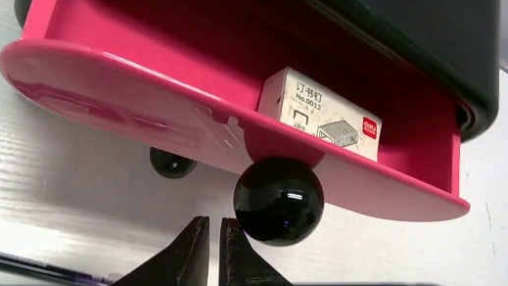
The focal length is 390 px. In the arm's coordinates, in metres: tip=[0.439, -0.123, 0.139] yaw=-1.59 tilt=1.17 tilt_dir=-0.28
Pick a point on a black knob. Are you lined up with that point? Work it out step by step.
Black knob: at (278, 194)
Going straight down, the gripper lands at: (214, 226)
Error right in the image ≈ -0.001 m
Error up in the image ≈ 0.006 m
Image right, in the arm's axes = (cos(yaw), sin(yaw)) = (cos(-1.59), sin(-1.59)) = (-0.019, -1.000)
Image up, in the arm's axes = (-sin(yaw), cos(yaw)) = (1.000, -0.019)
Move = error right * image right + error up * image up = -0.001 * (-0.019, -1.000) + 0.006 * (1.000, -0.019) = (0.006, 0.001) m
New position = tip + move = (0.439, -0.123) + (0.006, 0.001) = (0.445, -0.122) m
Distance to move = sqrt(0.006^2 + 0.001^2) = 0.006 m
Lined up (within 0.02 m)? 0.006 < 0.02, so yes
